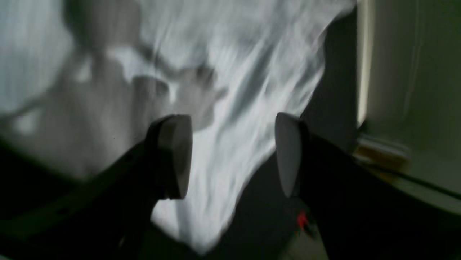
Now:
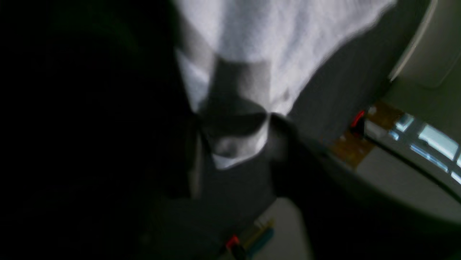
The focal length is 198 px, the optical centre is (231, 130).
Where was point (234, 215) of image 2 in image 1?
out of view
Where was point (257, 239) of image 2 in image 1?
out of view
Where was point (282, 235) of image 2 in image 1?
out of view
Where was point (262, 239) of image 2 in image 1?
out of view
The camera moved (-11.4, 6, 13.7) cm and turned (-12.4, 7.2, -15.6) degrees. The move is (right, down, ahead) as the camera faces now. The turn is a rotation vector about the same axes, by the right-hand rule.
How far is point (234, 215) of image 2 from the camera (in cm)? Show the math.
Match in image 1: out of view, so can't triangulate
Depth by eye ≈ 33.8 cm
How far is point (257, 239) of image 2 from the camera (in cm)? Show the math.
Match in image 1: out of view, so can't triangulate
Depth by eye ≈ 144.8 cm
